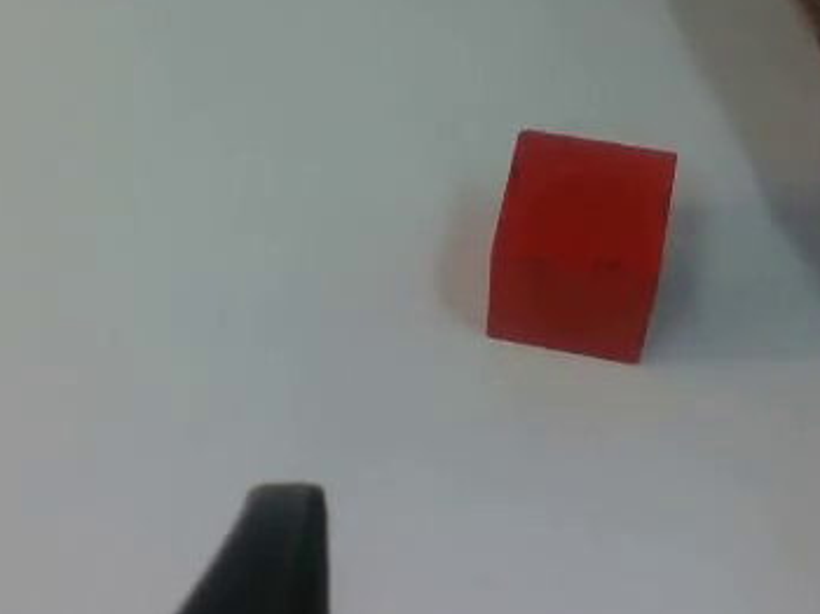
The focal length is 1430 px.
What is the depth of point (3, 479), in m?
0.434
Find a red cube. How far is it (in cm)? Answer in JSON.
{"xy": [582, 247], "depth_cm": 42.0}
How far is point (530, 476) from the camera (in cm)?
42.8
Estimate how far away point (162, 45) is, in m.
0.541
